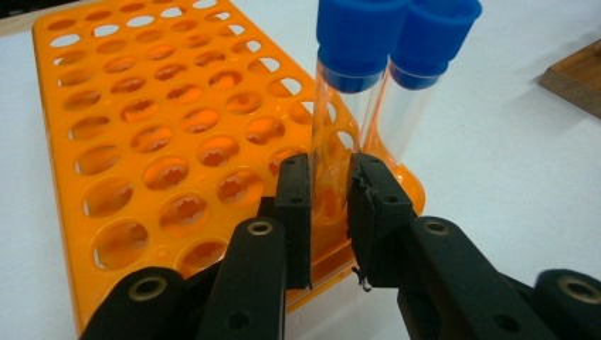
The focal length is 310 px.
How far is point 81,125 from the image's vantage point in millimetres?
144

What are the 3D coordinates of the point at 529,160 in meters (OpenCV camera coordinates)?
(0.140, -0.006, 0.187)

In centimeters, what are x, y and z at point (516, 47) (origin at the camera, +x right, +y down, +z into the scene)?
(18.6, -10.6, 26.3)

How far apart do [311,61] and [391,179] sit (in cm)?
19.5

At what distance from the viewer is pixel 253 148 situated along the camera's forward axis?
0.438 ft

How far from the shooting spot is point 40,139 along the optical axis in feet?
0.669

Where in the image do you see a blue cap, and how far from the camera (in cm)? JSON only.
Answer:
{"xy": [353, 37], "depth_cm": 4.6}

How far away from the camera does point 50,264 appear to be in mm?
152

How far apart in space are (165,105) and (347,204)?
10.8 centimetres

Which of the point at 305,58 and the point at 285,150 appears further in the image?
the point at 305,58

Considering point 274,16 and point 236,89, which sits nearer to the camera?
point 236,89

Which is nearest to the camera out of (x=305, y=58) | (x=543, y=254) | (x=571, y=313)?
(x=571, y=313)

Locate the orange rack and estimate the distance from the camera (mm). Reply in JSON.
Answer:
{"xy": [141, 121], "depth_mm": 145}

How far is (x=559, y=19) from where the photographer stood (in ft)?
0.954

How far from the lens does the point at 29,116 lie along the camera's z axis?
0.713 ft

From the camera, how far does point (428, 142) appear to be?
7.77 inches

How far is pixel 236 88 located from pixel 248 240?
0.109 metres

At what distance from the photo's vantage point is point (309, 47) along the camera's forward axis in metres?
0.266

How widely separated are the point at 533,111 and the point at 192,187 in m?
0.231
